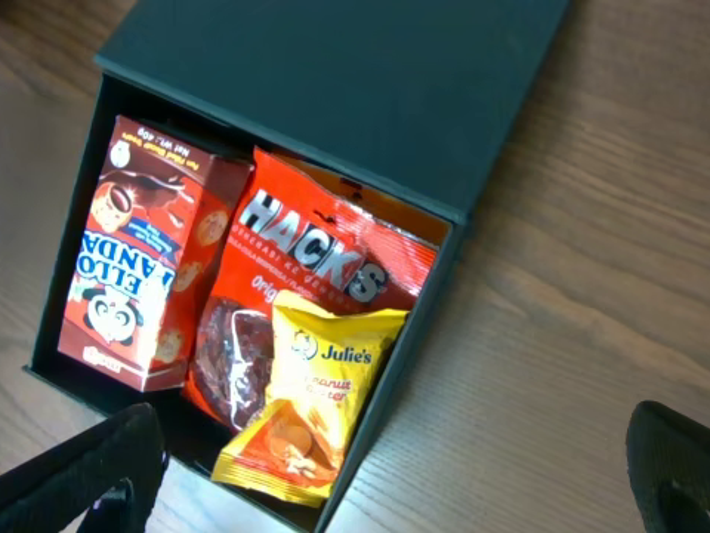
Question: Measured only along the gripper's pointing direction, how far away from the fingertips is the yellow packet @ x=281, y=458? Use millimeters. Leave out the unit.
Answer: 106

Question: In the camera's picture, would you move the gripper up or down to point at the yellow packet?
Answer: down

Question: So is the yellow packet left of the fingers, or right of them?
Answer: left

